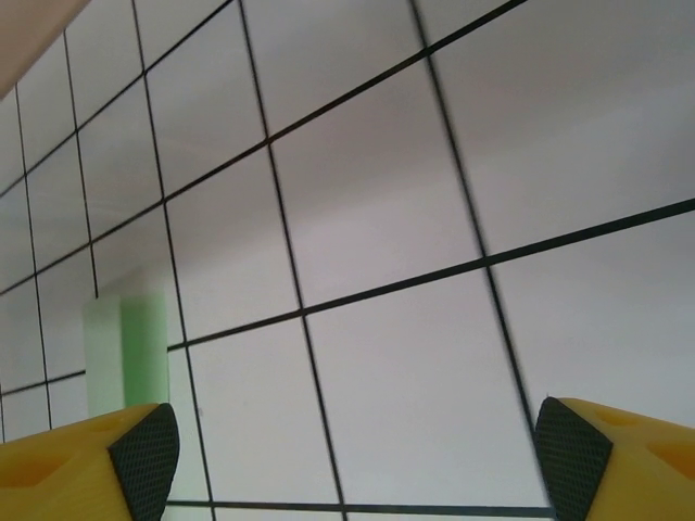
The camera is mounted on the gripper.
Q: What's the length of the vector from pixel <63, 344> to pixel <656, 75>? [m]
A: 0.436 metres
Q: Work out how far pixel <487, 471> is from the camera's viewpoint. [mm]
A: 177 millimetres
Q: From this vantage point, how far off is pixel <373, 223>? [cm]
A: 20.8 centimetres
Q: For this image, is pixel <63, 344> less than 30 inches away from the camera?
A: Yes
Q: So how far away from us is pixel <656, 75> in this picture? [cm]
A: 14.9 centimetres
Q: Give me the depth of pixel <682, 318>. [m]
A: 0.144 metres
